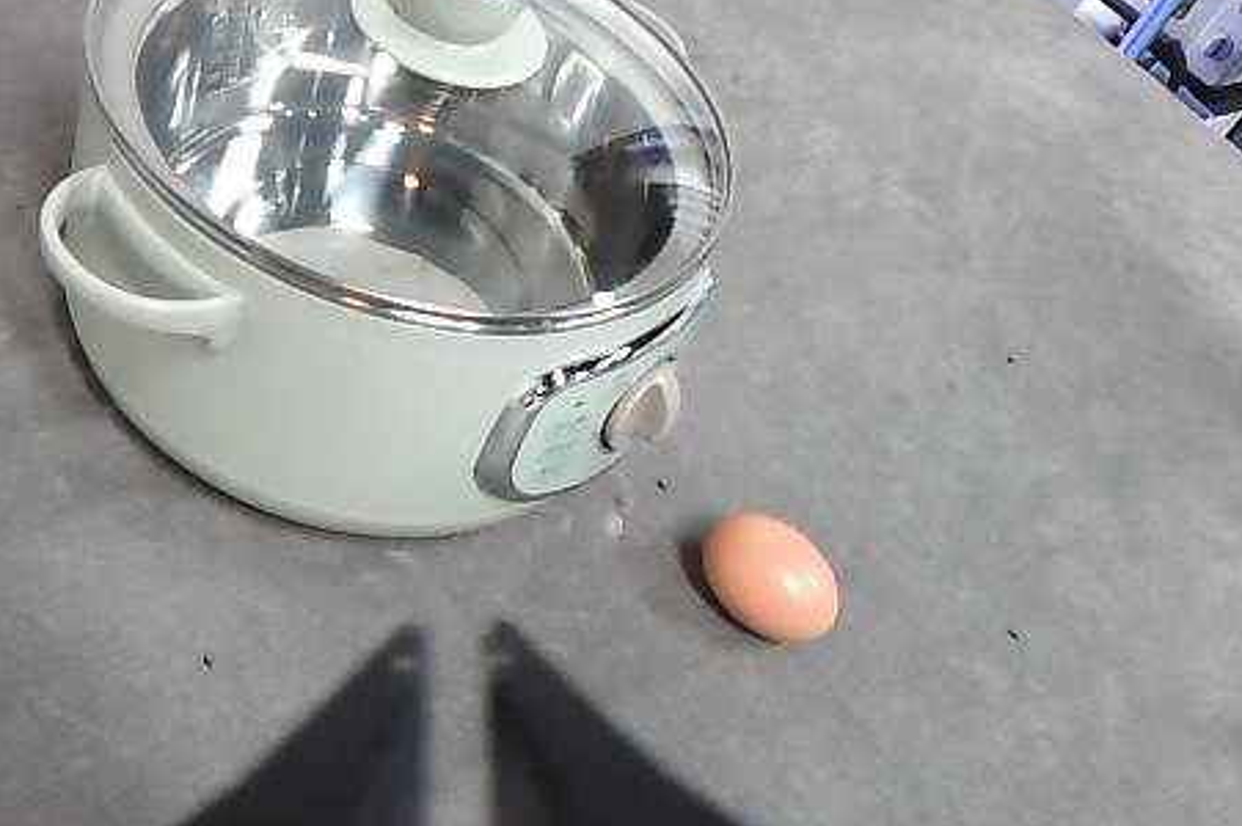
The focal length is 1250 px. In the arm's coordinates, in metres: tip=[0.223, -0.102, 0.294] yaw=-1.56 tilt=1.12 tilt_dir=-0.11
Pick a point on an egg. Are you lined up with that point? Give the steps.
Egg: pixel (775, 576)
Going straight down, the gripper lands: below the image
Gap right in the image ≈ 0.187 m
Gap up in the image ≈ 0.210 m
Image right, in the arm's axes = (cos(yaw), sin(yaw)) = (cos(-1.56), sin(-1.56)) = (0.011, -1.000)
Image up, in the arm's axes = (-sin(yaw), cos(yaw)) = (1.000, 0.011)
Move = gap right * image right + gap up * image up = 0.187 * (0.011, -1.000) + 0.210 * (1.000, 0.011) = (0.212, -0.185) m
Target = tip + move = (0.223, -0.102) + (0.212, -0.185) = (0.435, -0.287) m
Length of the move = sqrt(0.212^2 + (-0.185)^2) = 0.281 m
Lined up (within 0.02 m)? 0.281 >= 0.02, so no
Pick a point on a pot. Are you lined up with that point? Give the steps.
Pot: pixel (301, 414)
Going straight down, the gripper lands: below the image
Gap right in the image ≈ -0.004 m
Gap up in the image ≈ 0.207 m
Image right, in the arm's axes = (cos(yaw), sin(yaw)) = (cos(-1.56), sin(-1.56)) = (0.011, -1.000)
Image up, in the arm's axes = (-sin(yaw), cos(yaw)) = (1.000, 0.011)
Move = gap right * image right + gap up * image up = -0.004 * (0.011, -1.000) + 0.207 * (1.000, 0.011) = (0.207, 0.006) m
Target = tip + move = (0.223, -0.102) + (0.207, 0.006) = (0.430, -0.096) m
Length of the move = sqrt(0.207^2 + 0.006^2) = 0.207 m
Lined up (within 0.02 m)? 0.207 >= 0.02, so no
